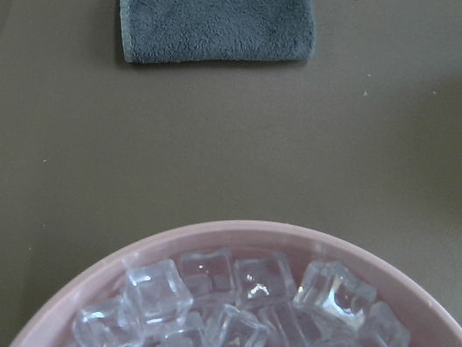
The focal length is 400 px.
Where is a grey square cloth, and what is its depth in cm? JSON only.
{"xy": [178, 17], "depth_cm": 25.5}
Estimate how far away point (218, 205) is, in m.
0.251
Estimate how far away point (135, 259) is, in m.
0.159
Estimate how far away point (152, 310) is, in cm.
17.3
